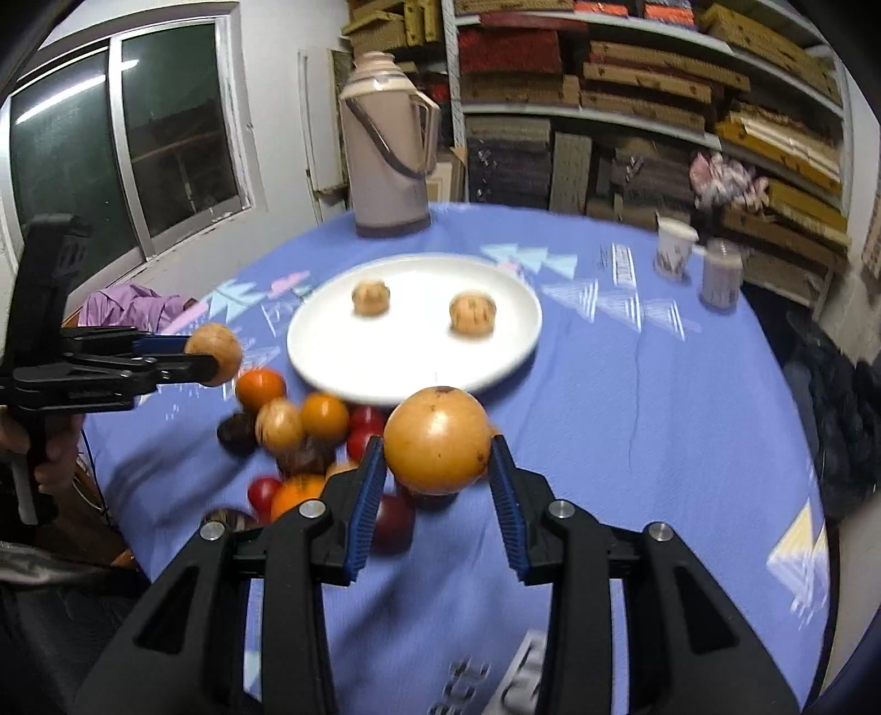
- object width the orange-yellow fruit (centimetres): 3.8
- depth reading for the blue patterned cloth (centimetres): 24.7
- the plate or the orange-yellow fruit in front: orange-yellow fruit
